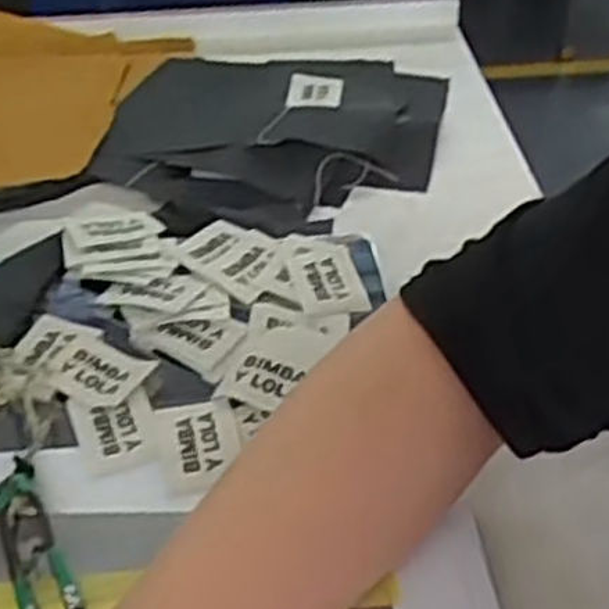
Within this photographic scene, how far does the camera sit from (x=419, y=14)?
0.823 meters

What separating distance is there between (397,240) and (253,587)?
0.319 m

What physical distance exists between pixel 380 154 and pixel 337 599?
353mm

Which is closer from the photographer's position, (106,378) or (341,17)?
(106,378)

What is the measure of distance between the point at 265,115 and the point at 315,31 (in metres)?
0.131

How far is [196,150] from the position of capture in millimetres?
647

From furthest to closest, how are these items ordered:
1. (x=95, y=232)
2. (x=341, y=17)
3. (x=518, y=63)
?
(x=518, y=63) → (x=341, y=17) → (x=95, y=232)

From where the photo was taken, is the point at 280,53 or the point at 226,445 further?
the point at 280,53

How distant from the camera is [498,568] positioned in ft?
1.391

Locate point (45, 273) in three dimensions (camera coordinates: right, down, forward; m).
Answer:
(-0.135, -0.016, 0.539)

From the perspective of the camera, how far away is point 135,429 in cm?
45.9

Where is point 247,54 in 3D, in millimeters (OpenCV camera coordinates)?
(-43, -187, 769)

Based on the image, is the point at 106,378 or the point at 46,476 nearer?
the point at 46,476

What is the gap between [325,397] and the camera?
388 mm

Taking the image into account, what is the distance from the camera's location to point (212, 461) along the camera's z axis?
44.4cm

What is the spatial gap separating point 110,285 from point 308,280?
0.336ft

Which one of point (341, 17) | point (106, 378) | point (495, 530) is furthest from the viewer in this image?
point (341, 17)

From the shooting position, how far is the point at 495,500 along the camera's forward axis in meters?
0.440

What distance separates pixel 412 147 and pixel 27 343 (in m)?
0.296

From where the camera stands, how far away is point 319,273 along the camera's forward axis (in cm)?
54.6

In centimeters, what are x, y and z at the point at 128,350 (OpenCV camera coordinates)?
(-8.4, 2.2, 49.8)

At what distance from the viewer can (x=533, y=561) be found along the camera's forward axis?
427 mm

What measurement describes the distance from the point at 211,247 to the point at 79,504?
180 mm
